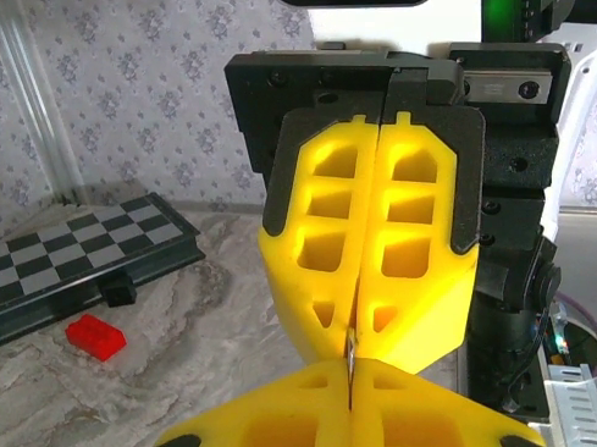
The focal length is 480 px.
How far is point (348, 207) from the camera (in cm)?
11.6
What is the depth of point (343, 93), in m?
0.14
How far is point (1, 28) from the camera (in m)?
0.77
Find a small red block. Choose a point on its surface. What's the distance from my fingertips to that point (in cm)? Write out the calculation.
Where the fingertips would meet: pixel (348, 388), depth ~ 9.3 cm
Small red block: pixel (89, 335), depth ~ 52.6 cm
Ahead = object depth - fingertip depth = 52.6 - 9.3 = 43.3 cm
Right of the fingertips ~ -28.0 cm
Down from the fingertips ~ 10.5 cm
Straight-line distance = sqrt(ahead**2 + right**2 + down**2) = sqrt(43.3**2 + (-28.0)**2 + 10.5**2) = 52.6 cm
